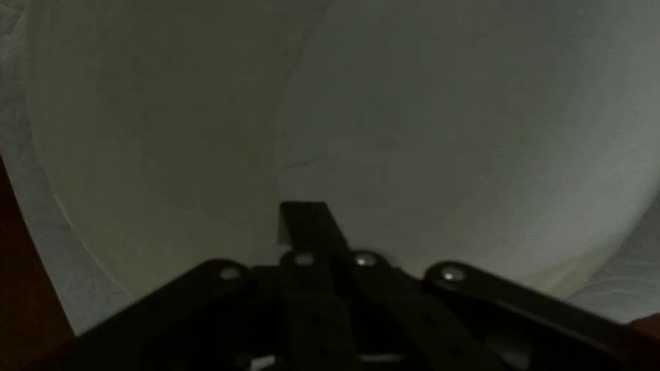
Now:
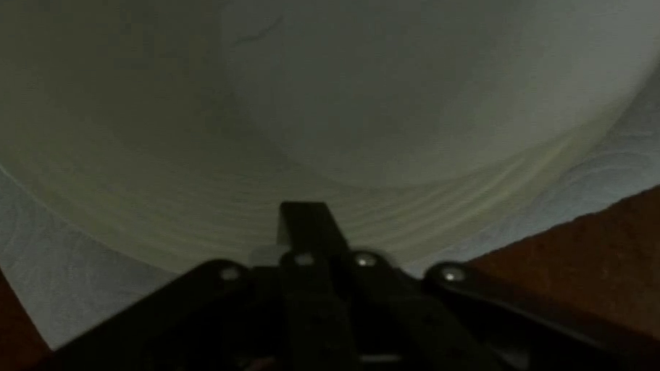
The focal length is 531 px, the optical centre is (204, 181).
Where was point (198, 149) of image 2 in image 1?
hidden
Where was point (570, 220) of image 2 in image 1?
hidden
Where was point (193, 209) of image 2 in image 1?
hidden
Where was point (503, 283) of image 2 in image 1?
on the gripper
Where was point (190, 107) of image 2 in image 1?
hidden
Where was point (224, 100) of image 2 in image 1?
hidden
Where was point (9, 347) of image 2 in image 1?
out of view
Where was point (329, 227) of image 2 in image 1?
on the gripper
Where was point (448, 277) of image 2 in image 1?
on the gripper
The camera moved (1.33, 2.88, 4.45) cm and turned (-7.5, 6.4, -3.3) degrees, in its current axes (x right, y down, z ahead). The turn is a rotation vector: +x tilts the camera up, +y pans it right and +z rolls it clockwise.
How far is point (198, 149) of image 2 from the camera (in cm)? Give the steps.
Match in image 1: hidden, so can't triangulate
Estimated depth ≈ 18.5 cm
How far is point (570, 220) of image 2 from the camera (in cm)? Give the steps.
Match in image 1: hidden, so can't triangulate
Estimated depth ≈ 20.3 cm
